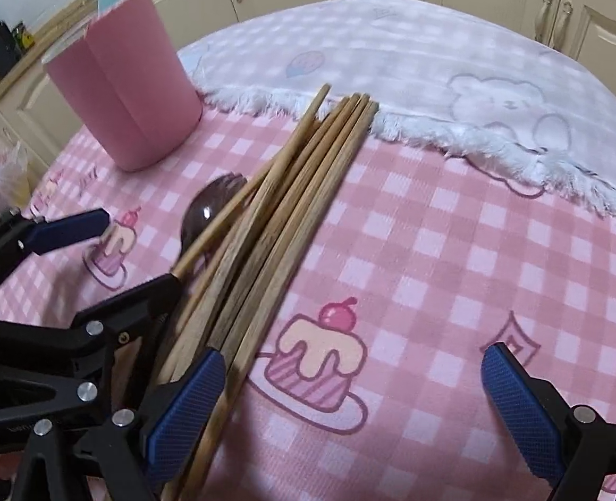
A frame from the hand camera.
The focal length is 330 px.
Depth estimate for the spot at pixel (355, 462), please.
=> I'd estimate 103 mm.
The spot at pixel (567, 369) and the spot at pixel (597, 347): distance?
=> About 19 mm.
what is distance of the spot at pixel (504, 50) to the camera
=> It's about 186 mm away.
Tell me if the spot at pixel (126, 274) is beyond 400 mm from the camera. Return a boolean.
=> false
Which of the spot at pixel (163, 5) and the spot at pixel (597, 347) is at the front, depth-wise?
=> That would be the spot at pixel (597, 347).
